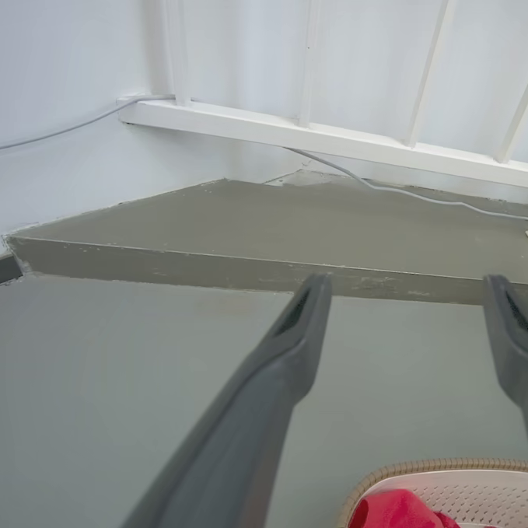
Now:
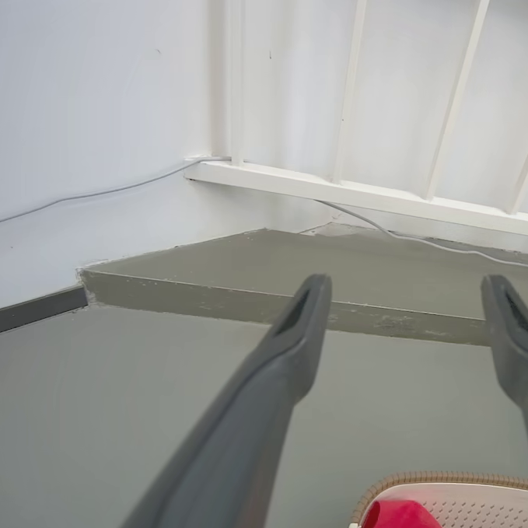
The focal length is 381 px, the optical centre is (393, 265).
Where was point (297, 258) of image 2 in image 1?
[264, 214]
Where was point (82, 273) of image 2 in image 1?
[10, 240]
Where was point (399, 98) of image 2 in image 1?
[375, 23]
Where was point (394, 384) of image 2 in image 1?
[376, 351]
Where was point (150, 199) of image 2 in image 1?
[81, 149]
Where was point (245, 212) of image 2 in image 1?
[200, 161]
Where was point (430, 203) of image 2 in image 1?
[413, 150]
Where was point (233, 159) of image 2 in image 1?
[178, 98]
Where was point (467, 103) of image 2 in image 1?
[454, 31]
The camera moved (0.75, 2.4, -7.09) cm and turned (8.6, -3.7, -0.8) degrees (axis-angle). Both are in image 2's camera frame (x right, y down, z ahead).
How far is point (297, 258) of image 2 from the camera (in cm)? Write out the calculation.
In image 1: (264, 214)
Lens distortion: small
With the camera's turn undone = (264, 214) rotated by (-8.6, 3.7, 0.8) degrees = (292, 270)
Parallax in y = 270 - 258 = 12 px
Pixels from centre = 270 - 265 = 5 px
Depth = (focal length * move down - pixels from centre * move ahead) / parallax = (381 * 2.4 - 5 * (-7.09)) / 12 = (914.4 - (-35.45)) / 12 = 949.85 / 12 = 79.2 cm
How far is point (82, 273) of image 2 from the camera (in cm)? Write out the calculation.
In image 1: (10, 240)
Lens distortion: too large to triangulate
Depth ≈ 63.0 cm
